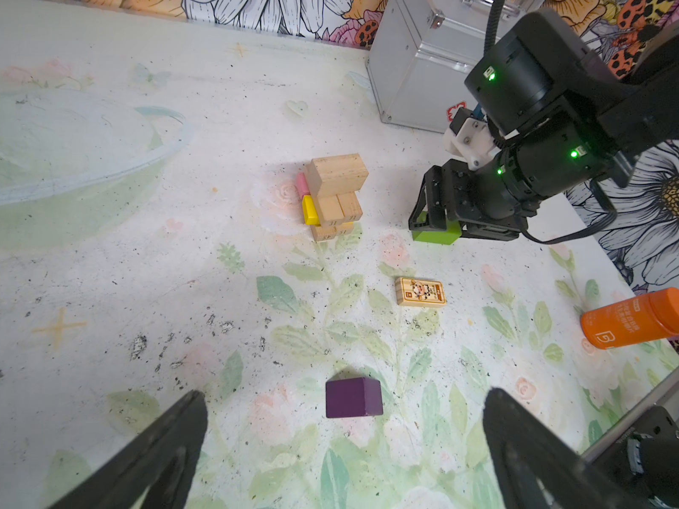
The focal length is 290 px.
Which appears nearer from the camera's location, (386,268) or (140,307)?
(140,307)

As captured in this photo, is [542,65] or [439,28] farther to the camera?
[439,28]

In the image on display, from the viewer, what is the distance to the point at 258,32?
0.509 meters

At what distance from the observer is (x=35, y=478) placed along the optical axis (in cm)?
20.4

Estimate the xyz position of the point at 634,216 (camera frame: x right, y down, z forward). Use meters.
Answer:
(0.577, -0.069, 0.540)

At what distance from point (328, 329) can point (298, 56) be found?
45.1 cm

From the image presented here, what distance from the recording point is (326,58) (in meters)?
0.522

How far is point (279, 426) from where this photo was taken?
25.8cm

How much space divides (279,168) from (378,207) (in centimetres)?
14.3

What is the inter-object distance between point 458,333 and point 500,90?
0.252 metres

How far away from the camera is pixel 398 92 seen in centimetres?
44.2

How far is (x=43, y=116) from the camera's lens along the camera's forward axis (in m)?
0.313

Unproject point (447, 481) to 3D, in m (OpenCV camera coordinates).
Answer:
(0.105, 0.203, 0.279)

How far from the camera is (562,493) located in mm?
64

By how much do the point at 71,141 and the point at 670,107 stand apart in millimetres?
502

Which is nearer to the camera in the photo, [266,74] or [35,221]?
[35,221]

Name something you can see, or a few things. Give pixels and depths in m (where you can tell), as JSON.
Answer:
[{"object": "tower", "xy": [333, 198], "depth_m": 0.326}, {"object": "lime-green block", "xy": [444, 239]}, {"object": "yellow block", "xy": [311, 210], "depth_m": 0.329}, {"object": "pink block", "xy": [301, 183], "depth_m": 0.340}, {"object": "orange bottle", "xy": [642, 317], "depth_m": 0.355}]

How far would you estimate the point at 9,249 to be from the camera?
254 mm
